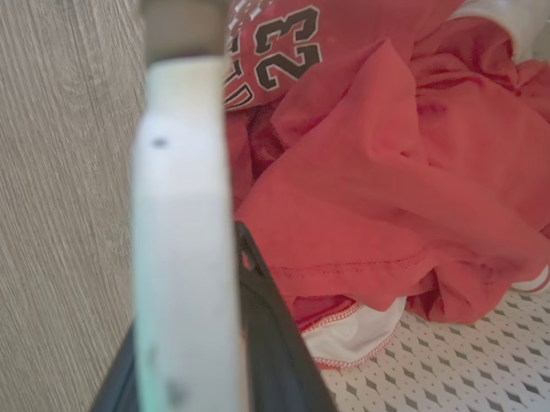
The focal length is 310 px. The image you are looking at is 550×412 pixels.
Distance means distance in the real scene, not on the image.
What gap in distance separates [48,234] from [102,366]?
0.115 m

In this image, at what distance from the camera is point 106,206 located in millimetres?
213

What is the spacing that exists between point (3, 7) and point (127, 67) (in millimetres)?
89

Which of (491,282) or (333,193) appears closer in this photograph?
(333,193)

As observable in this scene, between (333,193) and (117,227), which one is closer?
(333,193)

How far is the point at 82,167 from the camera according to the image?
0.662 feet

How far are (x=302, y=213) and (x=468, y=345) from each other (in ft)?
0.470

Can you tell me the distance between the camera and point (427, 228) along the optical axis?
0.149 meters

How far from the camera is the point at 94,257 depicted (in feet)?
0.709

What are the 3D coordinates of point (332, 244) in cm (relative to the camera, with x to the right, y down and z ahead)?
(2.4, 1.6, 13.8)

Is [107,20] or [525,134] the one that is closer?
[525,134]

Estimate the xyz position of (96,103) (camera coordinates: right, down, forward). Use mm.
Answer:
(-124, -72, 199)

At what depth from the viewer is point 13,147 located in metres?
0.184

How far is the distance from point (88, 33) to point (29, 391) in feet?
0.900

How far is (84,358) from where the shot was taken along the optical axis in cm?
22.7

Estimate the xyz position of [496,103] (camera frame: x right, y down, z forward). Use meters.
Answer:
(0.104, -0.049, 0.162)

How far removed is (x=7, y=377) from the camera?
0.686 feet

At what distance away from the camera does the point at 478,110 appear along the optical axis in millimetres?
156

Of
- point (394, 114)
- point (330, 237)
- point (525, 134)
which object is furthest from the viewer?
point (525, 134)

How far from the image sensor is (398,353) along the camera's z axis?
19.4 cm

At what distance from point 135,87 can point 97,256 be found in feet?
0.420

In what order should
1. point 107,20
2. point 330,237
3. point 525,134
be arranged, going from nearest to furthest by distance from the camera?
point 330,237
point 525,134
point 107,20

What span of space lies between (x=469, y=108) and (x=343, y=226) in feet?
0.266
